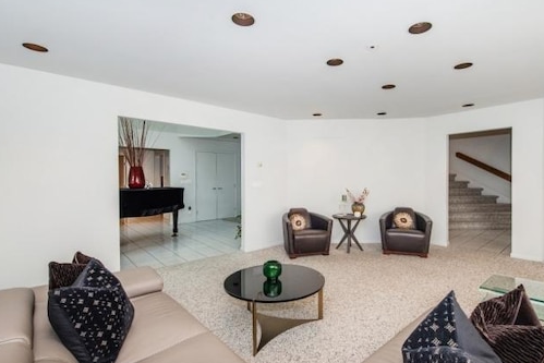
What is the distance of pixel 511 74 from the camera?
9.68 feet

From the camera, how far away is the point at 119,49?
2757 millimetres

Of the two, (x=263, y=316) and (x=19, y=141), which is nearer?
(x=263, y=316)

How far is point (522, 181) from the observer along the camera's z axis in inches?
158

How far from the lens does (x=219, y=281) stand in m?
3.64

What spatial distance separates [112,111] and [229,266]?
258cm

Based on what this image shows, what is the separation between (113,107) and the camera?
385 cm

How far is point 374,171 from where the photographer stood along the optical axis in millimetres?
5429

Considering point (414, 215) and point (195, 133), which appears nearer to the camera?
point (414, 215)

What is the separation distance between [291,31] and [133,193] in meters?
4.04

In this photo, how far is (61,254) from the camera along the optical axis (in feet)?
11.8

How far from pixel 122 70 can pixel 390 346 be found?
140 inches

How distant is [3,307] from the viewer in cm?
152

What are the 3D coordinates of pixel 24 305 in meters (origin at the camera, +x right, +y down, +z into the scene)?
(-1.25, 0.64, 1.60)

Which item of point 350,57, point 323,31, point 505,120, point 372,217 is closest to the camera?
point 323,31

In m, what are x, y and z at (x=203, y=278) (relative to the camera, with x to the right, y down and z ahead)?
(-0.86, 1.26, 3.77)

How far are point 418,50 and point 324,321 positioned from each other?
262 cm

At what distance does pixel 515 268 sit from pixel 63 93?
6.22 m

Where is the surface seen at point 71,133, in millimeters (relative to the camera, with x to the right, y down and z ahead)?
(-2327, -561, 3621)

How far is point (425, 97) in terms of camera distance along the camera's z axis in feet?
12.7

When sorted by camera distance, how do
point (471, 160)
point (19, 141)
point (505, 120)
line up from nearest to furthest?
point (19, 141) < point (505, 120) < point (471, 160)

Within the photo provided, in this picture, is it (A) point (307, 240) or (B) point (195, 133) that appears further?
(B) point (195, 133)

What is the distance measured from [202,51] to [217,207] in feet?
21.3
